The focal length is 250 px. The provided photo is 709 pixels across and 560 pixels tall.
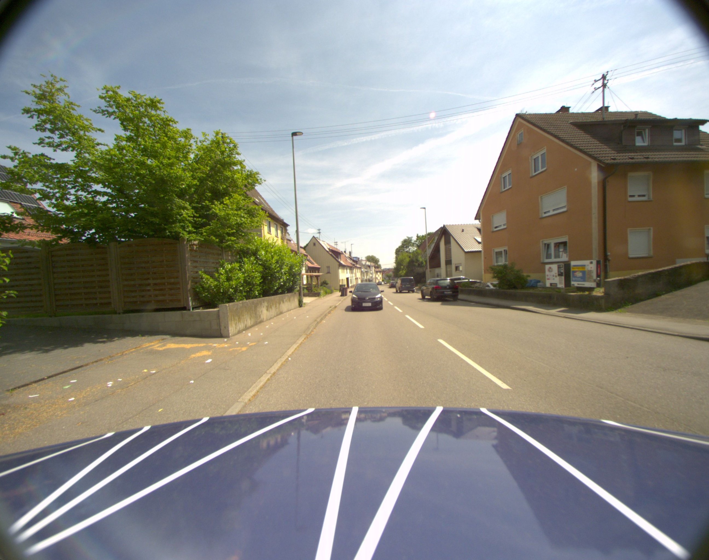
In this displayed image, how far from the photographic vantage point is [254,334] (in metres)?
7.66

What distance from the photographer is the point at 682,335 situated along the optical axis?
606cm

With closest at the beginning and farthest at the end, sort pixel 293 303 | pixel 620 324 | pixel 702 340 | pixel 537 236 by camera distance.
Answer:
1. pixel 702 340
2. pixel 620 324
3. pixel 293 303
4. pixel 537 236

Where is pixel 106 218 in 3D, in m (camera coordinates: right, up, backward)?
(-6.66, 1.71, -6.65)

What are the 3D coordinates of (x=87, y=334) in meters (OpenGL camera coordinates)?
(-7.29, -1.39, -6.77)

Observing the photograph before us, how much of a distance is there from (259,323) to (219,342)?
2.10m

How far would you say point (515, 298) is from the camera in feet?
45.5

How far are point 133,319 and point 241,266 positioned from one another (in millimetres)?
3494

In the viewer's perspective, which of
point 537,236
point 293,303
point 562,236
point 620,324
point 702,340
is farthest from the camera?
point 537,236

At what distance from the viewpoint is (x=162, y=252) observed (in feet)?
21.9

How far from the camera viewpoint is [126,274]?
6.77 metres

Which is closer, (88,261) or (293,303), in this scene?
(88,261)

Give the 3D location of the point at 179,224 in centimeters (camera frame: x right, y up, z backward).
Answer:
(-462, 153, -652)

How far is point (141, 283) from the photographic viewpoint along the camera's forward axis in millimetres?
6737

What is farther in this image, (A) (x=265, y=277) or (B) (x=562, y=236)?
(B) (x=562, y=236)

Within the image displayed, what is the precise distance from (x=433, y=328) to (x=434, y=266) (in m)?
34.1

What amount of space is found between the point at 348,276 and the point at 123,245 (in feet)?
150

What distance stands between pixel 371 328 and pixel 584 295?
9.27m

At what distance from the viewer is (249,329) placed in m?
7.95

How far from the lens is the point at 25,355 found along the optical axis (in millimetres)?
5129

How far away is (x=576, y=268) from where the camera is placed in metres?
9.96

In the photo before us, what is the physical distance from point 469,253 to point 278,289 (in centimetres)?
2388
